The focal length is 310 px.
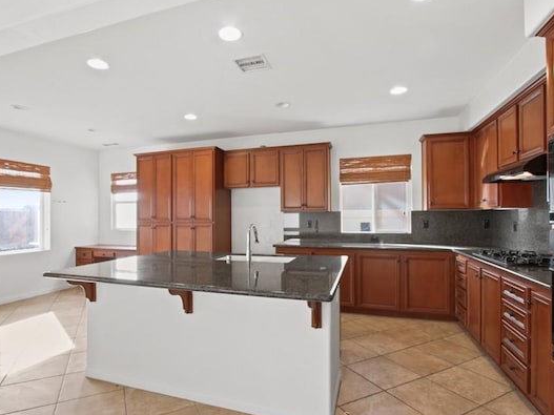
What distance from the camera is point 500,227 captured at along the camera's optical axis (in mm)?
3909

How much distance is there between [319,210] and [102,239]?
173 inches

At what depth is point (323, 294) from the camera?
1612mm

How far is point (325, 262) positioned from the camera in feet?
8.67

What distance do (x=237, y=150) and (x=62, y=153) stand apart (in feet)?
10.7

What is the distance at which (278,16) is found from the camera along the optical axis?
6.87 feet

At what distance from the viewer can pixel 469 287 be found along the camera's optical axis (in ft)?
10.8

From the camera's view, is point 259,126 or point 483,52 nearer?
point 483,52

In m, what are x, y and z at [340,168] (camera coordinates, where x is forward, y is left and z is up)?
(4.74, -0.93, 0.58)

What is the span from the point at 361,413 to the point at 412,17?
105 inches

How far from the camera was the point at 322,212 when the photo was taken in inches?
188

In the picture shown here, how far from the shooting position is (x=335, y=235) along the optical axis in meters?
4.69

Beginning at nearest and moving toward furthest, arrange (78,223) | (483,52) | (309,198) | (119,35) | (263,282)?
(263,282)
(119,35)
(483,52)
(309,198)
(78,223)

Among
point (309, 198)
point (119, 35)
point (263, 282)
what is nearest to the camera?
point (263, 282)

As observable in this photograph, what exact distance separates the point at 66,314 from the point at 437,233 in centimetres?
514

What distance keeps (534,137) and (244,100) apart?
2713mm

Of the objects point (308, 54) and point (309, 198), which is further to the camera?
point (309, 198)

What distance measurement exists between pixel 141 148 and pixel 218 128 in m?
2.03

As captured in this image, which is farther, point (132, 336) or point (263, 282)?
point (132, 336)

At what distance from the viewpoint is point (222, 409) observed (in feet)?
6.82

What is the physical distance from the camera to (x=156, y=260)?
2760 mm

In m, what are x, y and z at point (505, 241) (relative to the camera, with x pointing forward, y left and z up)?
(3.77, -2.64, -0.39)

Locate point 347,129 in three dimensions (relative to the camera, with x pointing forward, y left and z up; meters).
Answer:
(4.75, -1.04, 1.16)
